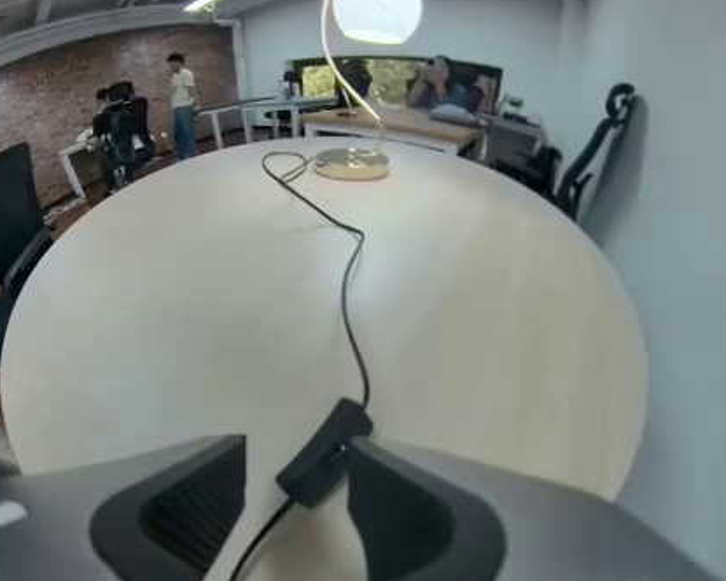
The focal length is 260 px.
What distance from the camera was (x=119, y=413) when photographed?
0.381 ft

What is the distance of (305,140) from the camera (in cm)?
73.6

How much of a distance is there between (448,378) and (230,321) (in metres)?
0.17

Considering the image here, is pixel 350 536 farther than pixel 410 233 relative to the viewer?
No

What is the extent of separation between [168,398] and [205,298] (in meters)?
0.10

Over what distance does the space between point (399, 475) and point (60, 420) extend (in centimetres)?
23.0

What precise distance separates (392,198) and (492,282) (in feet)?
0.71

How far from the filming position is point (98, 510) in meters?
0.03

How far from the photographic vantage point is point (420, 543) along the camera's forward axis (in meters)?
0.06

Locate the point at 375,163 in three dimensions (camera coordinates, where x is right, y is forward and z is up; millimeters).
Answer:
(30, 479, 234)

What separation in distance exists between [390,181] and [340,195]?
0.13m

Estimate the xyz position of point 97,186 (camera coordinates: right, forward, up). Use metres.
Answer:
(-3.843, 2.563, 1.734)

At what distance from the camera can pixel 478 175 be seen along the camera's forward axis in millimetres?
594

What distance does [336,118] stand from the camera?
1136 mm

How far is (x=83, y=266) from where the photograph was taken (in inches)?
8.88

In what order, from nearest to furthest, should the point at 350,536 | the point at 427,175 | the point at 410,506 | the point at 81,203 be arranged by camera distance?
the point at 410,506
the point at 350,536
the point at 427,175
the point at 81,203

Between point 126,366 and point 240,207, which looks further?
point 240,207

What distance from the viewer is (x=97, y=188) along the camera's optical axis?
2527mm

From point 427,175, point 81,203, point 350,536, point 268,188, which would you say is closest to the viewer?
point 350,536

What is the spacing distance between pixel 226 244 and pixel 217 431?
0.737 ft

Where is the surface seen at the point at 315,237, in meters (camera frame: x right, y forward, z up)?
(-0.054, 0.308, 0.064)

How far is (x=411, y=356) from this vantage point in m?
0.20

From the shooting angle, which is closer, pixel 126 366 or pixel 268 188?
pixel 126 366
